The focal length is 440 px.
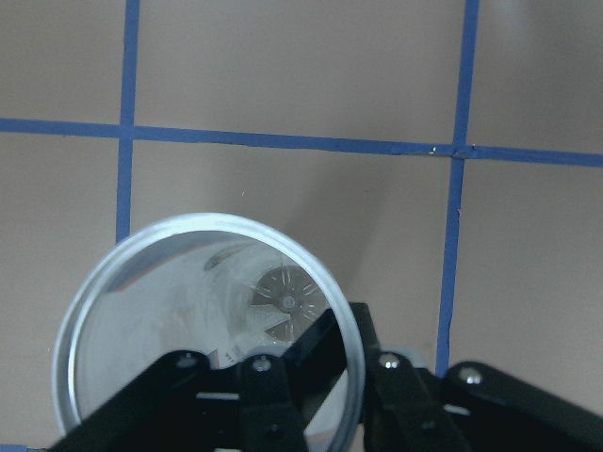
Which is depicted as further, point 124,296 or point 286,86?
point 286,86

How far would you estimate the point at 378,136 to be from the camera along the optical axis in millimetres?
320

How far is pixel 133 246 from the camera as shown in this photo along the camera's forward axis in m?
0.157

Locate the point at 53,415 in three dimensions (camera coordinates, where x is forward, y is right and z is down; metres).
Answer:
(0.318, -0.186, 0.139)

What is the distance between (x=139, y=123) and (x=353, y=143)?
0.153 meters

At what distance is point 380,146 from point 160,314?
204 millimetres

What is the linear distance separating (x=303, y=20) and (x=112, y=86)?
14.4 centimetres

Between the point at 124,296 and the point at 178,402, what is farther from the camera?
the point at 124,296

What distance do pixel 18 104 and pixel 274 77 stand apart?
18.2 centimetres

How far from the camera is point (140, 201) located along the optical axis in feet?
1.033

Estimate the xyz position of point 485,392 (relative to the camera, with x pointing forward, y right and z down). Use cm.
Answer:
(10.2, 4.1, 3.9)

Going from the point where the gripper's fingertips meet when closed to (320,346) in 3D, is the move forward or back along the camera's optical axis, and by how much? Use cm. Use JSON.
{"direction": "back", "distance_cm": 3.3}

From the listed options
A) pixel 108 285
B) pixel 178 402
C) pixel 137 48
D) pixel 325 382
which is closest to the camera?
pixel 178 402

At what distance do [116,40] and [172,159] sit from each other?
9.3 cm

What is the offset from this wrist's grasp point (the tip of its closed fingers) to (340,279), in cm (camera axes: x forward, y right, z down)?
(16.4, 1.2, 0.1)

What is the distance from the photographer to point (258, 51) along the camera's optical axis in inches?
12.37

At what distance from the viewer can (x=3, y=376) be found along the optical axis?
316 millimetres

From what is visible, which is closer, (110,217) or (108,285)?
(108,285)

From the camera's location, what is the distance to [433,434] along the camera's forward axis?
0.264 feet

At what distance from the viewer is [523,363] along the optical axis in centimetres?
33.1

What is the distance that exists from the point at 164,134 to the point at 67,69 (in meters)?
0.081

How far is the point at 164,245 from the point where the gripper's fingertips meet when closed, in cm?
7.2

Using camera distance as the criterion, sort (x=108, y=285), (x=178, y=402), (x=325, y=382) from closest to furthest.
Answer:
(x=178, y=402) < (x=325, y=382) < (x=108, y=285)

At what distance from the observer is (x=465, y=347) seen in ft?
1.078

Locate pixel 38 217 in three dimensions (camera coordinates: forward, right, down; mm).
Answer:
(313, -193, -5)

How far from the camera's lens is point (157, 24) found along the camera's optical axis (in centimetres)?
31.1

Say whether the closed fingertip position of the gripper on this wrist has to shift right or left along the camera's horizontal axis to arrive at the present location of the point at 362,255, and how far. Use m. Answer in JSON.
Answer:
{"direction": "right", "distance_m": 0.028}
